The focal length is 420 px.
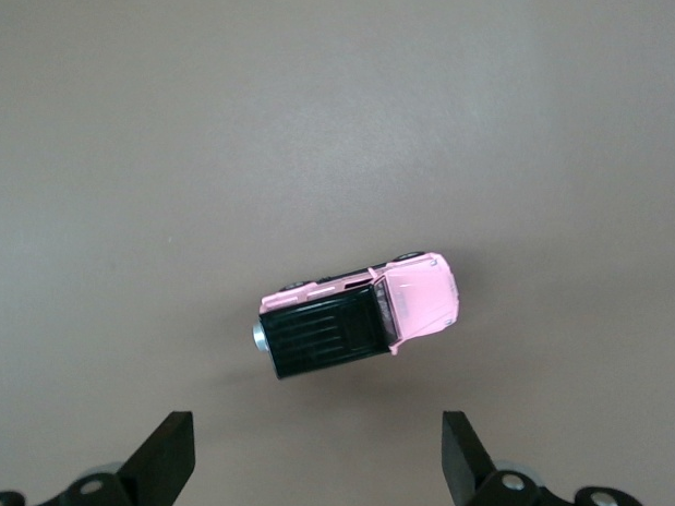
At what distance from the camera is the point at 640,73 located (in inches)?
10.59

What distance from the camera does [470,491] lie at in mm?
113

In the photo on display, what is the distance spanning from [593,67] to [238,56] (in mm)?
233

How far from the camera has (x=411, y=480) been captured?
0.307 m

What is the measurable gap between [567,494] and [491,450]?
6.6cm

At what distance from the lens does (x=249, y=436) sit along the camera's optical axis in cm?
31.1

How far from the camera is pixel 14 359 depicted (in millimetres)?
316

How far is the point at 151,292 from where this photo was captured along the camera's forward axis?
30.4 centimetres

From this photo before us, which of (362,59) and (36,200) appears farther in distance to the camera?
(36,200)

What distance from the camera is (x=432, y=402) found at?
11.84 inches

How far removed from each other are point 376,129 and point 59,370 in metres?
0.290

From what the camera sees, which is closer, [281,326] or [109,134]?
[281,326]

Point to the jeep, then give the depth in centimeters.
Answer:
(361, 314), 24.9 centimeters

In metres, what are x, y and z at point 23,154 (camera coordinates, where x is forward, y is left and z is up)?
(0.299, 0.220, 0.069)

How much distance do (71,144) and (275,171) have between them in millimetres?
144

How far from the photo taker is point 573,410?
11.60 inches

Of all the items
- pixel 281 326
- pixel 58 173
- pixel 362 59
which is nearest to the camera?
pixel 281 326

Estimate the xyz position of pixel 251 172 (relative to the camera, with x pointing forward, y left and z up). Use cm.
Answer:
(29.1, 5.9, 5.5)
